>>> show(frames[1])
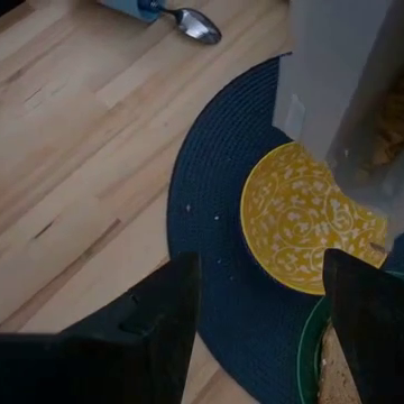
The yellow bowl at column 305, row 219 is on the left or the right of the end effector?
Right
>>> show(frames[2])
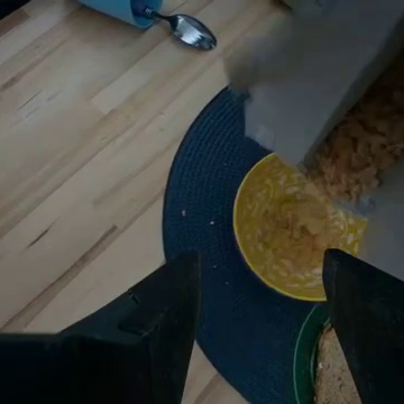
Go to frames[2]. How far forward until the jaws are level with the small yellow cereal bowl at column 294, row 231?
Approximately 18.2cm
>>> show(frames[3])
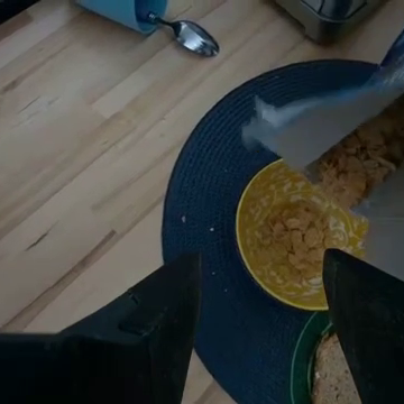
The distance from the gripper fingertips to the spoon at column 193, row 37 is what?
Approximately 34.3cm
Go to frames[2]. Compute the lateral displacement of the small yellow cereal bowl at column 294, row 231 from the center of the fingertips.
Right by 3.9cm
